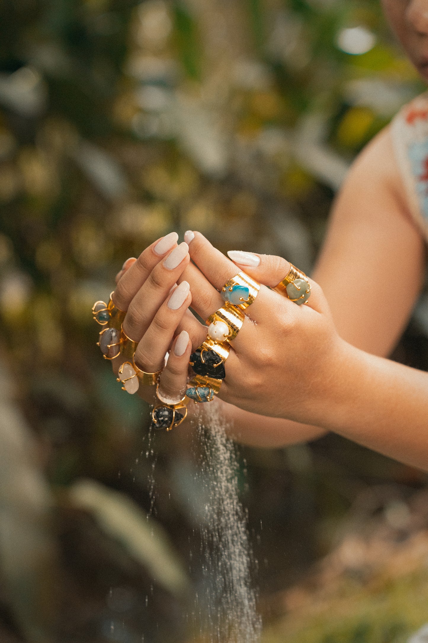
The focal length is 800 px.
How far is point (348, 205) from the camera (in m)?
0.717
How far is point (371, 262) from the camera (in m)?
0.677
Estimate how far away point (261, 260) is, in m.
0.459
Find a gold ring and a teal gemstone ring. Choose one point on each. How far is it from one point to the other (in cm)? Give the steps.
Gold ring: at (168, 413), depth ≈ 49.6 cm
Teal gemstone ring: at (240, 291), depth ≈ 44.7 cm
Difference across the image ≈ 8.5 cm
Depth difference = 49.6 − 44.7 = 4.9 cm
Total distance = √(difference across the image² + depth difference²) = √(8.5² + 4.9²) = 9.8 cm
